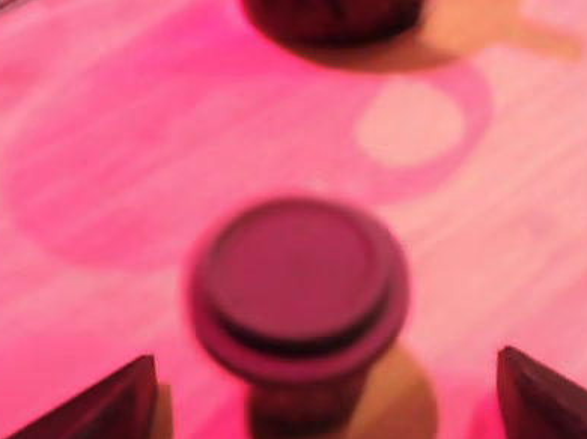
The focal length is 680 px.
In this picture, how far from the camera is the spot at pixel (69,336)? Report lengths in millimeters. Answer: The camera is 148 millimeters from the spot at pixel (69,336).
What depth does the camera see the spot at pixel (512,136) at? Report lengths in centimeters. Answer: Around 17.8 centimeters.
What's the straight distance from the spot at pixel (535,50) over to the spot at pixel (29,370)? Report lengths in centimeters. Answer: Straight line: 16.0 centimeters.
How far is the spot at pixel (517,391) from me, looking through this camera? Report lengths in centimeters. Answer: Its depth is about 11.3 centimeters.
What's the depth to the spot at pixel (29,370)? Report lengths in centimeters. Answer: About 14.3 centimeters from the camera.
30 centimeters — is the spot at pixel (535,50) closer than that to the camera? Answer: Yes
